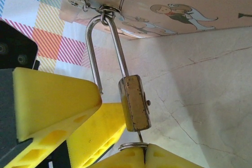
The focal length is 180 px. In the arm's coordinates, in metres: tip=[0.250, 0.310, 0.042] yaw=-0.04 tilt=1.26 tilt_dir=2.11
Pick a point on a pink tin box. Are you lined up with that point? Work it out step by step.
Pink tin box: at (188, 2)
Where the gripper would land, going straight down: (144, 154)
Gap right in the picture ≈ 0.049 m
Gap up in the picture ≈ 0.061 m
Picture right, in the arm's axes = (cos(yaw), sin(yaw)) = (cos(-0.04), sin(-0.04)) = (0.999, -0.040)
Picture up, in the arm's axes = (-sin(yaw), cos(yaw)) = (0.040, 0.999)
Move = gap right × picture right + gap up × picture up = 0.049 × (0.999, -0.040) + 0.061 × (0.040, 0.999) = (0.051, 0.059) m
Target = tip + move = (0.250, 0.310) + (0.051, 0.059) = (0.301, 0.369) m
Length of the move = √(0.051² + 0.059²) = 0.078 m
Lined up (within 0.02 m)? 0.078 ≥ 0.02, so no
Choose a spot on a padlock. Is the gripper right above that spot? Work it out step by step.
Padlock: at (135, 103)
Where the gripper would land, going straight down: (144, 154)
Gap right in the picture ≈ 0.010 m, after correcting for the viewing angle (in raw pixels, the point is left of the landing spot)
Gap up in the picture ≈ 0.023 m
Picture right, in the arm's axes = (cos(yaw), sin(yaw)) = (cos(-0.04), sin(-0.04)) = (0.999, -0.040)
Picture up, in the arm's axes = (-sin(yaw), cos(yaw)) = (0.040, 0.999)
Move = gap right × picture right + gap up × picture up = 0.010 × (0.999, -0.040) + 0.023 × (0.040, 0.999) = (0.011, 0.023) m
Target = tip + move = (0.250, 0.310) + (0.011, 0.023) = (0.261, 0.333) m
Length of the move = √(0.011² + 0.023²) = 0.025 m
Lined up (within 0.02 m)? 0.025 ≥ 0.02, so no
